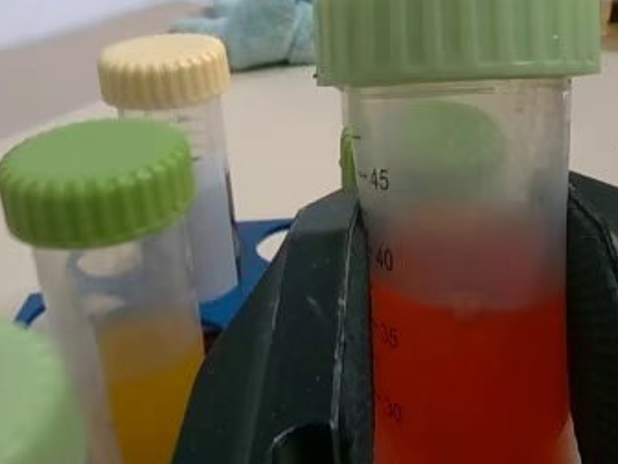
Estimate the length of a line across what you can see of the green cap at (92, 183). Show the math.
Physical span ~ 3.3 cm
Endpoints: (2, 199), (191, 167)
Apparent span = sqrt((191 - 2)**2 + (199 - 167)**2) = 192 px
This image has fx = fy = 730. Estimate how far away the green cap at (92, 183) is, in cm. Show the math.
Depth = focal length * physical span / apparent span = 730 * 3.3 / 192 = 12.5 cm
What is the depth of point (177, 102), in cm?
19.1
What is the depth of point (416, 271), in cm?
8.1
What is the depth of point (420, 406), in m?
0.084
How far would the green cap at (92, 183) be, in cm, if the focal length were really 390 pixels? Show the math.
Depth = focal length * physical span / apparent span = 390 * 3.3 / 192 = 6.7 cm
